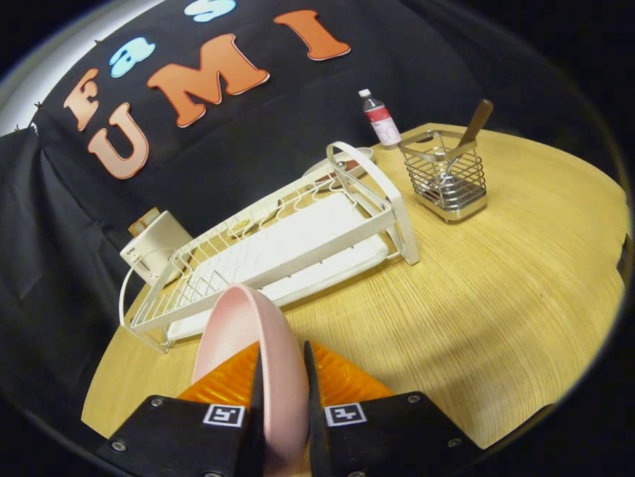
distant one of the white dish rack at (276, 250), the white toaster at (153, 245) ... white toaster
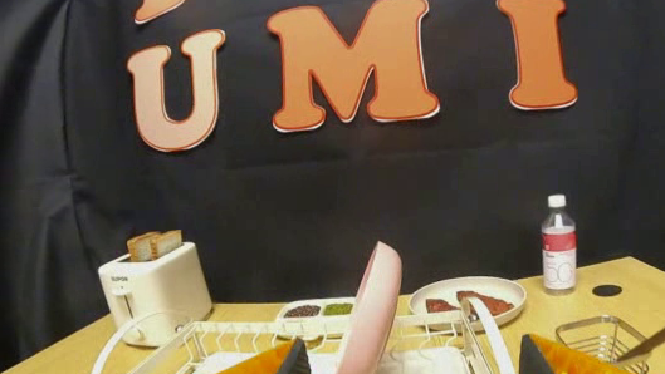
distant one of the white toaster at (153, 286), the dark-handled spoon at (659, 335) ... white toaster
